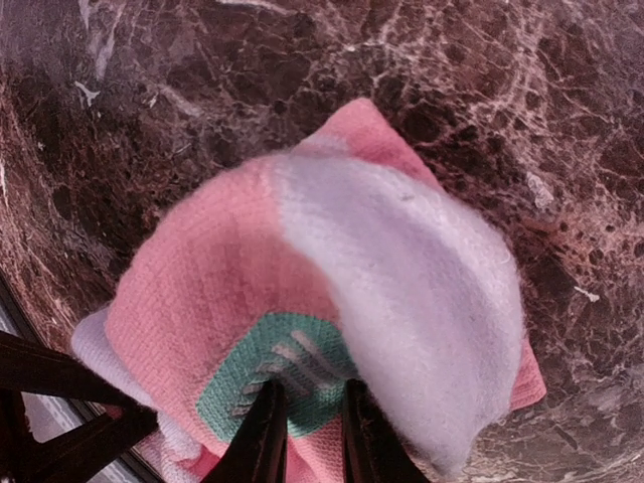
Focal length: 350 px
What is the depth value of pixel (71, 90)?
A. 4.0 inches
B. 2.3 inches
A
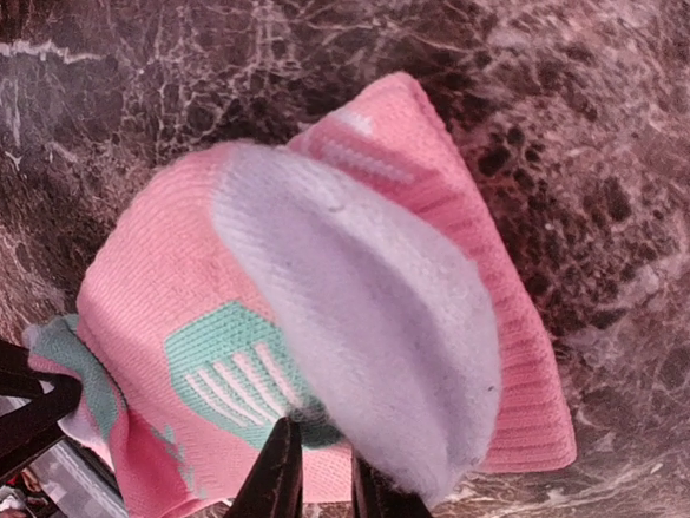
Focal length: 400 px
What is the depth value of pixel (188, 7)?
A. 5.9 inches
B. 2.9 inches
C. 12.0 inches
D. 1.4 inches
B
